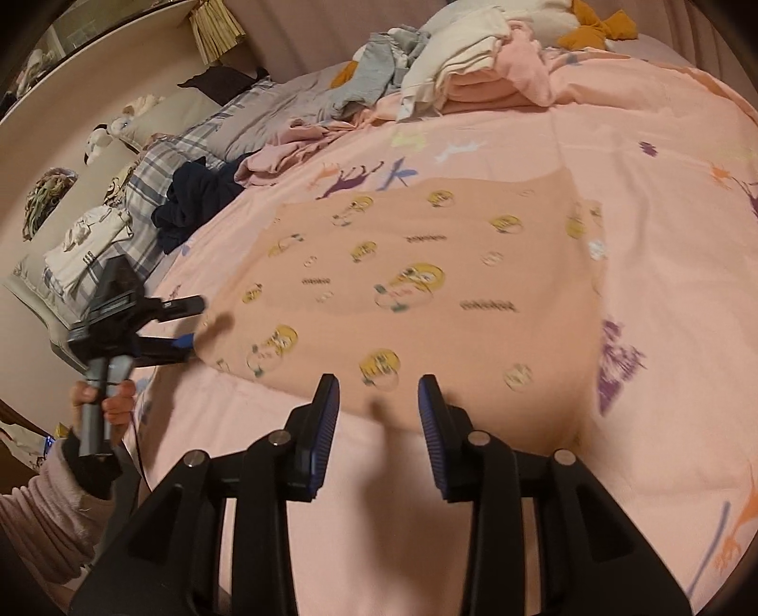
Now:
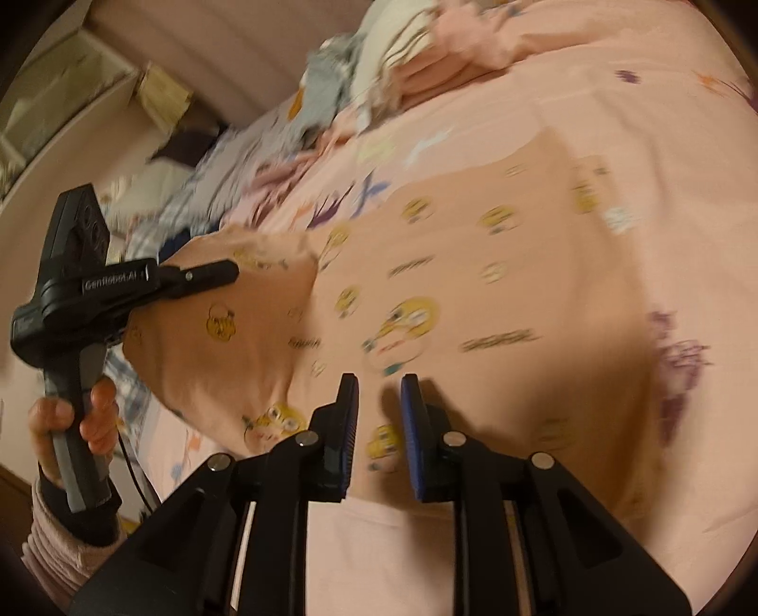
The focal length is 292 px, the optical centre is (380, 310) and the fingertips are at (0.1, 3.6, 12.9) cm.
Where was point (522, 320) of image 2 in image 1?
[508, 297]
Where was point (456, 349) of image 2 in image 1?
[455, 305]
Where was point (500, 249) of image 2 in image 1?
[502, 245]
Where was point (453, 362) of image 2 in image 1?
[451, 314]
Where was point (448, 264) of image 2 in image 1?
[458, 245]
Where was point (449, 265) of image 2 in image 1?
[459, 246]
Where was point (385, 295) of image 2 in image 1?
[399, 256]
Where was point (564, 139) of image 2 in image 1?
[575, 180]
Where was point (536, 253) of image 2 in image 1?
[528, 255]
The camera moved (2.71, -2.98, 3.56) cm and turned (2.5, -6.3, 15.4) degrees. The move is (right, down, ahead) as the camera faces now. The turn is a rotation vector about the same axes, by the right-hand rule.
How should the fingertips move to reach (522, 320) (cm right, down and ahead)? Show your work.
Same point in image 1: (508, 297)
Lens distortion: too large to triangulate
Depth by eye ≈ 12.9 cm
Right of the camera ≈ 6.9 cm
Down from the camera ≈ 0.5 cm
Offset = (right, down, depth) - fingertips = (6.9, 0.5, 12.9) - (0.1, 3.6, 12.9) = (6.8, -3.1, 0.0) cm
Between the fingers? no
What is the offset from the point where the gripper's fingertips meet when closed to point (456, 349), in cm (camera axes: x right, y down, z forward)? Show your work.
Same point in image 1: (455, 305)
Lens distortion: small
Without the rotation = (455, 305) rotated by (-2.5, 6.3, -15.4) degrees = (487, 293)
Parallax in y = 293 - 349 = -56 px
Pixels from centre = 293 - 310 = -17 px
Depth = (focal length * move down - pixels from centre * move ahead) / parallax = (292 * (-2.98) - (-17) * 3.56) / (-56) = (-870.16 - (-60.52)) / (-56) = -809.64 / (-56) = 14.5 cm
Right of the camera = (x - centre x) * depth / focal length = (456 - 380) * 14.5 / 292 = 3.8 cm
Down from the camera = (y - centre y) * depth / focal length = (349 - 310) * 14.5 / 292 = 1.9 cm
Offset = (right, down, depth) - fingertips = (3.8, 1.9, 14.5) - (0.1, 3.6, 12.9) = (3.7, -1.7, 1.6) cm
Between the fingers? no
